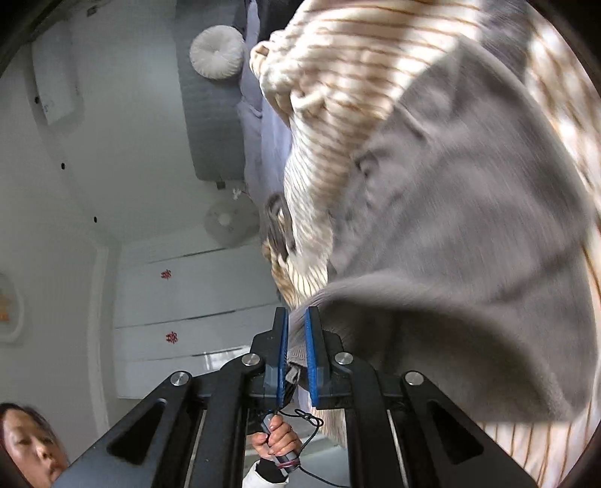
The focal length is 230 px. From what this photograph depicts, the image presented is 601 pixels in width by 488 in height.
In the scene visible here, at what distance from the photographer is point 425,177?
0.150m

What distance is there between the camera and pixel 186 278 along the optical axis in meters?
2.019

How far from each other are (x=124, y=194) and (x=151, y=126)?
711mm

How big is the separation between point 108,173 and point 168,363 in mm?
1675

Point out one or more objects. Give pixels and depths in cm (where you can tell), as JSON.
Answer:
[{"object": "quilt", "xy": [338, 75], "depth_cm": 17.6}, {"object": "grey knit garment", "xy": [469, 233], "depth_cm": 11.9}, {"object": "cushion", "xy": [216, 52]}]

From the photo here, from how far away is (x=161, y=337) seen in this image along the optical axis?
1.706 metres

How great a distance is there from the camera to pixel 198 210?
2025mm

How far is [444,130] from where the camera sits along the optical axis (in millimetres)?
116

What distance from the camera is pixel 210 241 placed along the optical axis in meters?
2.236

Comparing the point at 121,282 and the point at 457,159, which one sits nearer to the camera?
the point at 457,159

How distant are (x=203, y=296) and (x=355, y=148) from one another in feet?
6.652

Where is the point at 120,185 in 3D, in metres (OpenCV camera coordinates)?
(-1.485, -0.599, 1.478)

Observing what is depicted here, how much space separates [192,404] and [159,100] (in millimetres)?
1711

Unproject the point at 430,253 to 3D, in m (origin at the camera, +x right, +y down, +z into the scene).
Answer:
(0.108, -0.002, 0.163)

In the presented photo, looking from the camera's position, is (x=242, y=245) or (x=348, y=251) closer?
(x=348, y=251)

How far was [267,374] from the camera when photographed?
0.243 feet

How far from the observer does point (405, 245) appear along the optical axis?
19.4 centimetres

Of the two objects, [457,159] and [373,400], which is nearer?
[373,400]
